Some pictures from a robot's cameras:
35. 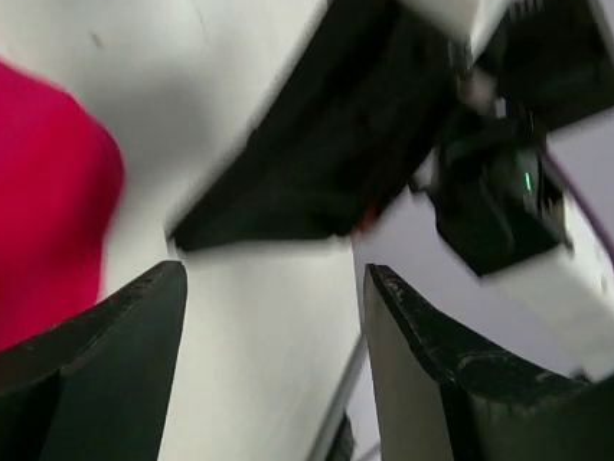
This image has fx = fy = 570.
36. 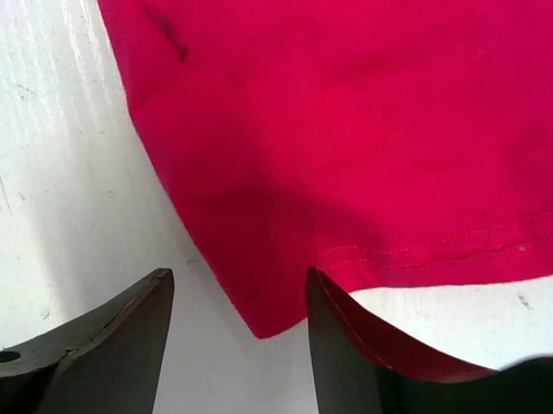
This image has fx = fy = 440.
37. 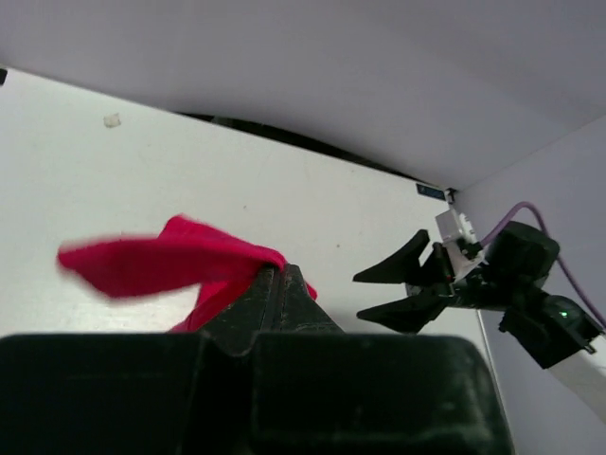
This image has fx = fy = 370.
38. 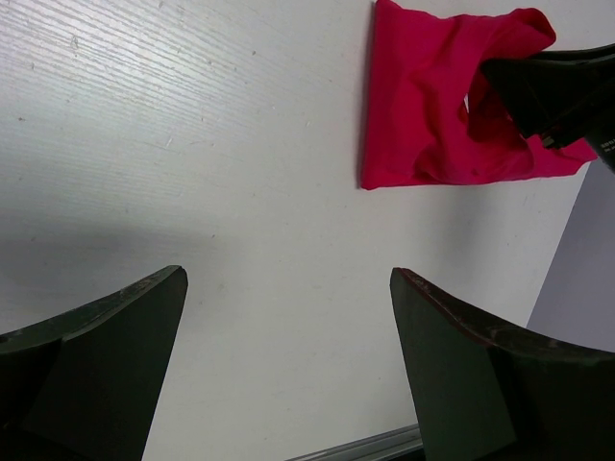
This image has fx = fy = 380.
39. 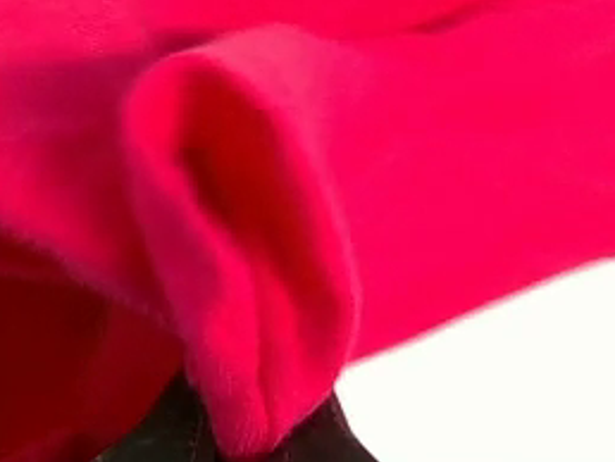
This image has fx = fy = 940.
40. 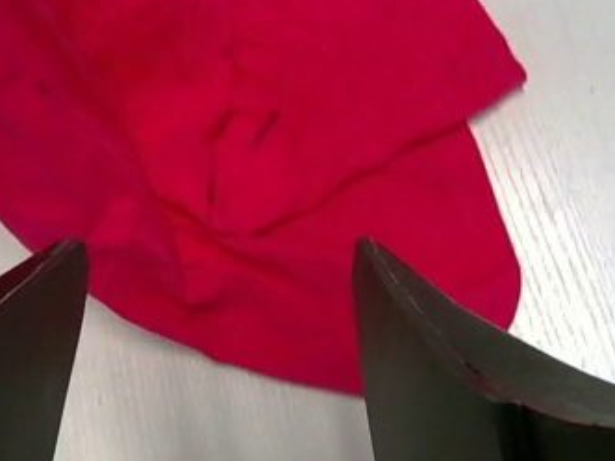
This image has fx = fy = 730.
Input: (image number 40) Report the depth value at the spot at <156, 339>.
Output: Looking through the camera, the spot at <156, 339> is about 322 mm away.
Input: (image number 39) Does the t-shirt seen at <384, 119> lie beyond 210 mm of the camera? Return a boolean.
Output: True
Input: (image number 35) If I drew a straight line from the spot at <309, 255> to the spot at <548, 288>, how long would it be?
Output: The direct distance between the spot at <309, 255> and the spot at <548, 288> works out to 301 mm.
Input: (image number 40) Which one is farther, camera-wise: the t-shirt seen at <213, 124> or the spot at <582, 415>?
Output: Between the spot at <582, 415> and the t-shirt seen at <213, 124>, the one that lies farther from the camera is the t-shirt seen at <213, 124>.
